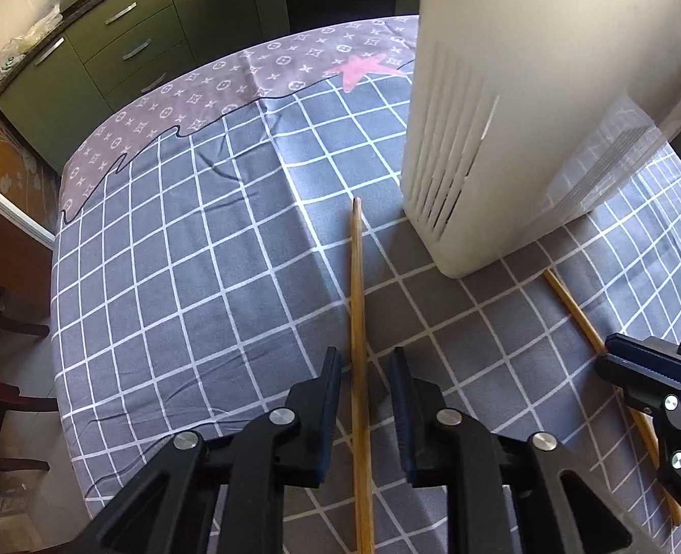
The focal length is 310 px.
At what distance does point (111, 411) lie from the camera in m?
0.126

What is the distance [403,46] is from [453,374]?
0.838ft

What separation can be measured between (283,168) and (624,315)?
0.216 metres

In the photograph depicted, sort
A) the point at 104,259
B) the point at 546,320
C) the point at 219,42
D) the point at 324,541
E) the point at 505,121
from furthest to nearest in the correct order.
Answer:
1. the point at 219,42
2. the point at 104,259
3. the point at 546,320
4. the point at 324,541
5. the point at 505,121

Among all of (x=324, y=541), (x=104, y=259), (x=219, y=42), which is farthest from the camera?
(x=219, y=42)

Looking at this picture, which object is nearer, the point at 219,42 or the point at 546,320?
the point at 546,320

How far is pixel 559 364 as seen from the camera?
0.392ft

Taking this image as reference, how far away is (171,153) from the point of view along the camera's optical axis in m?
0.183

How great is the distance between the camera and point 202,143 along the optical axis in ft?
0.597

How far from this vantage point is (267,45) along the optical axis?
22.6cm

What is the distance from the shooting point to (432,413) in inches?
3.22

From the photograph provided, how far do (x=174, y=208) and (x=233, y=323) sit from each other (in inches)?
3.32

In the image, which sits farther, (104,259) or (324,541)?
(104,259)

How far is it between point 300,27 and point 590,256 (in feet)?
5.049

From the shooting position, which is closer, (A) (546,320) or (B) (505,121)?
(B) (505,121)

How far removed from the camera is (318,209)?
0.156 meters

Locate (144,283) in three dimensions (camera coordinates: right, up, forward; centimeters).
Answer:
(-11.0, -0.3, 15.0)

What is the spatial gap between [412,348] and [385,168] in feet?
0.314

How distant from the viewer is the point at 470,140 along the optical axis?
73 mm

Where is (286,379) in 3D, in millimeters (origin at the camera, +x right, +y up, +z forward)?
(-24, -44, 129)

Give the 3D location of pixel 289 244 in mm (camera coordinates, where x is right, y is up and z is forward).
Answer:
(-25, 16, 150)

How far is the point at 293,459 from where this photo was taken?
0.068 m

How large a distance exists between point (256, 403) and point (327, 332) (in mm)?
45
